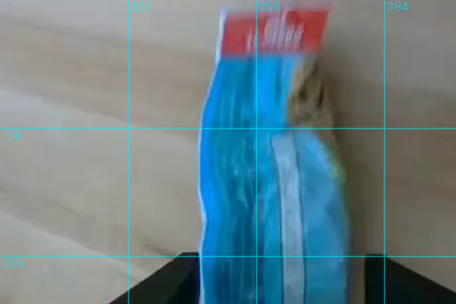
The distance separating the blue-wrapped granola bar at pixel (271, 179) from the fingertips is 2.4 centimeters.
